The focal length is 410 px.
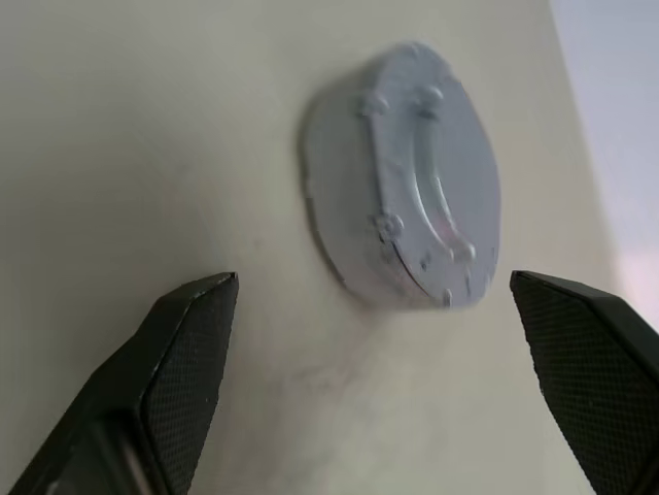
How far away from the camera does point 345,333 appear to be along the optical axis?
5.04 inches

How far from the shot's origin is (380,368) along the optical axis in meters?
0.136

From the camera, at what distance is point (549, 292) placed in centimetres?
8.5

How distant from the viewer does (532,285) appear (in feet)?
0.302

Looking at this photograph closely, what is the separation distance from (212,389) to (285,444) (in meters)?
0.033

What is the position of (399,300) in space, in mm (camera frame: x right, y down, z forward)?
(20, 14, 116)

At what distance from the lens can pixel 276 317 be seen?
10.9 centimetres

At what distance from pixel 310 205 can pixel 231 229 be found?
29 millimetres

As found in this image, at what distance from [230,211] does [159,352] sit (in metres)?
0.047

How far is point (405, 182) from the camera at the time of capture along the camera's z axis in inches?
4.06

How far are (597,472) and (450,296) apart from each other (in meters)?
0.052

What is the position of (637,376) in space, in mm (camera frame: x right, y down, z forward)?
(46, 19, 59)

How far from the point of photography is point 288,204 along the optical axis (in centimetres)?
11.6

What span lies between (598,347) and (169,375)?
7.1cm

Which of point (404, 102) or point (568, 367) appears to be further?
point (404, 102)

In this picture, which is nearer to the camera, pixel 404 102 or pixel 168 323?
pixel 168 323

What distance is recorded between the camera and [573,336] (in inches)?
2.97

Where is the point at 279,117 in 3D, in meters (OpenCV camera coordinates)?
(-0.014, -0.039, 0.117)

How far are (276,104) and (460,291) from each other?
76 mm

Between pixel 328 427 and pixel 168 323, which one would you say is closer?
pixel 168 323

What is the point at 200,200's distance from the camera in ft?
0.315
